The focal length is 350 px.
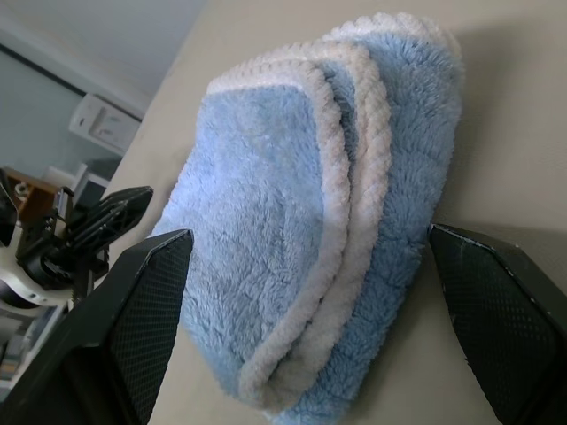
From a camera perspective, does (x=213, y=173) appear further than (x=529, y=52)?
Yes

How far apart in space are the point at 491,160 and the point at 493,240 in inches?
1.10

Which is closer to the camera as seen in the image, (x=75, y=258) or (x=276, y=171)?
(x=276, y=171)

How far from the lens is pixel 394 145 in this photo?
90mm

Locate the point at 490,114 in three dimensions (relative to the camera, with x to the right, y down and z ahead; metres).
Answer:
(0.058, -0.027, 0.096)

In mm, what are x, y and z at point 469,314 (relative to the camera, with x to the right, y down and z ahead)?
(42, 23, 76)

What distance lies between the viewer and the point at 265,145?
111 mm

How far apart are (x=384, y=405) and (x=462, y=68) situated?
9.1 centimetres

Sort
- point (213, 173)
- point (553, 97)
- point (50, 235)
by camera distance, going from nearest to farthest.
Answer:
point (553, 97), point (213, 173), point (50, 235)

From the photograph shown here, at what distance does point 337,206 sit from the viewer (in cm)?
8.9

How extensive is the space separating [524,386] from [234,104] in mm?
106

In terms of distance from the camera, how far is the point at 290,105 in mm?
98

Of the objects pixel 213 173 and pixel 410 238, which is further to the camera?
pixel 213 173

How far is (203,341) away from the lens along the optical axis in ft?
0.365

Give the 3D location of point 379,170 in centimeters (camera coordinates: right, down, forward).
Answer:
(2.5, -1.0, 8.6)

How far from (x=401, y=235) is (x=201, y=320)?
69 millimetres

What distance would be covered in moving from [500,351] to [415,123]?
0.055 meters

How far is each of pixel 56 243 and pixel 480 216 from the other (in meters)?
0.266

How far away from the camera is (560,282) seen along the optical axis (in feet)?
0.234

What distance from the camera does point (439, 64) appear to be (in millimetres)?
90

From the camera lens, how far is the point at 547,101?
0.281 ft

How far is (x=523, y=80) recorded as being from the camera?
92 mm

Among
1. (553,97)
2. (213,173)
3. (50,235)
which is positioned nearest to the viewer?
(553,97)
